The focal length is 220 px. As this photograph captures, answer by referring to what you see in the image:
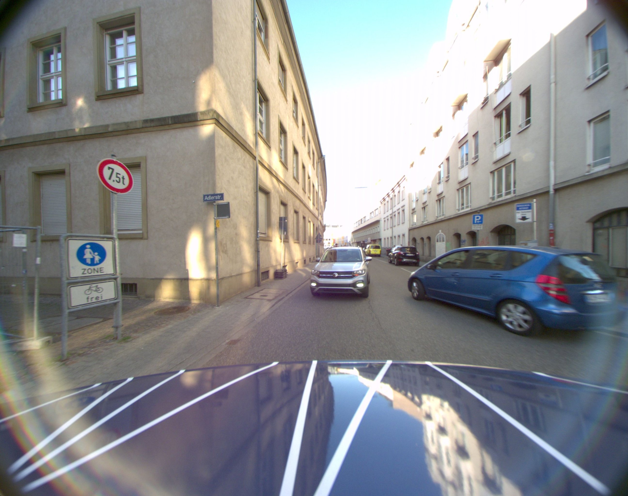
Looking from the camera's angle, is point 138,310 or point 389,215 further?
point 389,215

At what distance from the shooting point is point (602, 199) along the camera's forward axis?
20.5 feet

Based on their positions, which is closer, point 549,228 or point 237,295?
point 237,295

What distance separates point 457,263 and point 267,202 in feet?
25.3

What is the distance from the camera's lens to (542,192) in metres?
8.13

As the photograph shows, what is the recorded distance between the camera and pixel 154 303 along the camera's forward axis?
628 centimetres

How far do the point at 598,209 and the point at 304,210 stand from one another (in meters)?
14.8

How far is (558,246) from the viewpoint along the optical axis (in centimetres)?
753

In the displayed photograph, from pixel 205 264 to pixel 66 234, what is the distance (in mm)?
4877

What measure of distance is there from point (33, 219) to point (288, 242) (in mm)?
9515

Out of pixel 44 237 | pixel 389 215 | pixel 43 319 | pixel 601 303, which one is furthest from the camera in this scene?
pixel 389 215

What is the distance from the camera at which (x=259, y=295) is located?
7608mm

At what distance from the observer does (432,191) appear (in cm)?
1853

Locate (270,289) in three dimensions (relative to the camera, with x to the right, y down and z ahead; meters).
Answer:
(-1.77, 1.53, 8.64)

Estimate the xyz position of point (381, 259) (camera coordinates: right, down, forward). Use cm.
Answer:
(877, 118, 2910)

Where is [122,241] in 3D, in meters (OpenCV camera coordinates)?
(-5.61, -0.25, 6.43)

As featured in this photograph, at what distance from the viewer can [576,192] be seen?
6961 millimetres

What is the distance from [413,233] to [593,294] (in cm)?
2178

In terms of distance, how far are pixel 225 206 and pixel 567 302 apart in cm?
737

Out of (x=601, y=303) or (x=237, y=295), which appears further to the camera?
(x=237, y=295)

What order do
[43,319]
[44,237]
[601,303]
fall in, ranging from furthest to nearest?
[44,237], [43,319], [601,303]

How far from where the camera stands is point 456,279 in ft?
16.1

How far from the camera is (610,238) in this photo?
6.19m
